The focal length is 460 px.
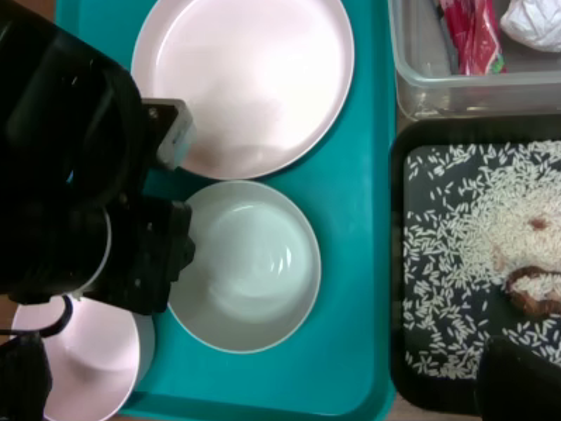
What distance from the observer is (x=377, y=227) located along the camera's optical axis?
343mm

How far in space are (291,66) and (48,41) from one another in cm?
23.2

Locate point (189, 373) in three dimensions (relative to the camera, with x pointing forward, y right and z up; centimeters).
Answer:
(37.5, -7.5, -13.3)

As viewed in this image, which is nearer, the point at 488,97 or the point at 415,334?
the point at 488,97

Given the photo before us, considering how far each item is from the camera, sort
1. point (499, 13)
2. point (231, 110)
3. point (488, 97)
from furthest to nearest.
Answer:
point (231, 110) → point (499, 13) → point (488, 97)

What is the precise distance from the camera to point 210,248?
1.216 feet

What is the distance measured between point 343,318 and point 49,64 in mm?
265

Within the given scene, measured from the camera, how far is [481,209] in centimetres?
32.8

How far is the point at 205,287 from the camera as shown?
370 millimetres

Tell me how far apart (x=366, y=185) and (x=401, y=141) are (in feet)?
0.134

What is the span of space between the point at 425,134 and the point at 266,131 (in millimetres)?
121

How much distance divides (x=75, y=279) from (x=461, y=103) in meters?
0.246

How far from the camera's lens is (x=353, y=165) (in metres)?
0.352

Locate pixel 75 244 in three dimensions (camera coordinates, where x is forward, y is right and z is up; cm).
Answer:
(21.4, -9.8, -1.6)

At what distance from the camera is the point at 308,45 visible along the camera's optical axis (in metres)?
0.361

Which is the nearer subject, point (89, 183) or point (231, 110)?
point (89, 183)

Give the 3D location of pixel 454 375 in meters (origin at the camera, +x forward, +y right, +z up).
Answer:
(0.328, 0.122, -0.115)

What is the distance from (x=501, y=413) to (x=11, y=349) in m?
0.093

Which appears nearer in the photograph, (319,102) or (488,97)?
(488,97)

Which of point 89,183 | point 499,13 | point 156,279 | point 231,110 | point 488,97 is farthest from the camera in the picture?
point 231,110

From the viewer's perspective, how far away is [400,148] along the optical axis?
1.108ft

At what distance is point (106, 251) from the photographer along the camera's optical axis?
0.234 m

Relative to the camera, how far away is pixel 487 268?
32.5 cm
